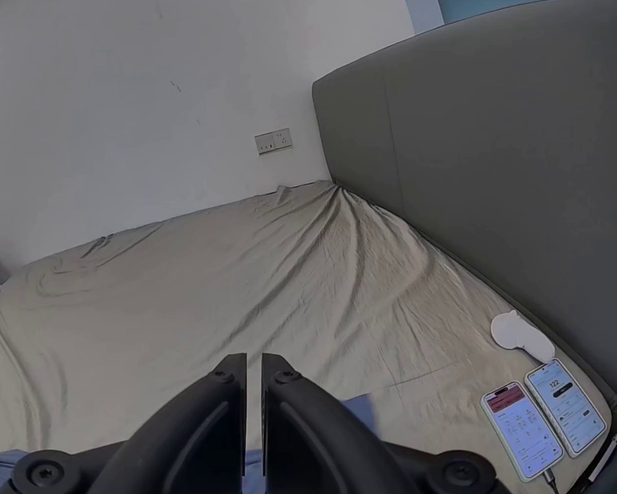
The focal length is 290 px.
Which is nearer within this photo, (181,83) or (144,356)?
(144,356)

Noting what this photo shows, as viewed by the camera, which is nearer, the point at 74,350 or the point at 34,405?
the point at 34,405

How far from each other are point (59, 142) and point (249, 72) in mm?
1072

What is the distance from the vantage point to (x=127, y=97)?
1.082m

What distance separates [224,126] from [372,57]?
86.0 cm

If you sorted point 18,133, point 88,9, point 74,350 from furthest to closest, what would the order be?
point 18,133 → point 88,9 → point 74,350

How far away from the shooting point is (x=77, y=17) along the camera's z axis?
801 mm

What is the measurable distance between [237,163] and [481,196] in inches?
45.88

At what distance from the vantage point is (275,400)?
79 millimetres

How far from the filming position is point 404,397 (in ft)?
1.216

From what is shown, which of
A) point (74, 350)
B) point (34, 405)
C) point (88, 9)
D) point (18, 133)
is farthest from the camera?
point (18, 133)

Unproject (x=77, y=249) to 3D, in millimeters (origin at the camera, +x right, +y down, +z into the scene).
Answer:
(-1262, 23, 1234)

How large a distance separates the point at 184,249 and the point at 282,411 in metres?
1.004

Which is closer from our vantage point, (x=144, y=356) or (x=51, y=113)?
(x=144, y=356)

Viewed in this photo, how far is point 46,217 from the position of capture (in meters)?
1.165

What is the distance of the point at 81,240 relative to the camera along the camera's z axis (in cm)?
128.6

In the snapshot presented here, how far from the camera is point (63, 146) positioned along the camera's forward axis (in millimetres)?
1059

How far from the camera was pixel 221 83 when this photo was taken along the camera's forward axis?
3.913 ft

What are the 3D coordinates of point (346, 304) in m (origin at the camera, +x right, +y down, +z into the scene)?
(0.078, 0.116, 0.579)

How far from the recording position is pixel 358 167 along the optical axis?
104.2cm

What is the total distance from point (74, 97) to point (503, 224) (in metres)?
1.753

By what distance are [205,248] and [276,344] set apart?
577mm

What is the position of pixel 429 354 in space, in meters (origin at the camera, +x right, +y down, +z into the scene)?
(0.202, 0.171, 0.429)
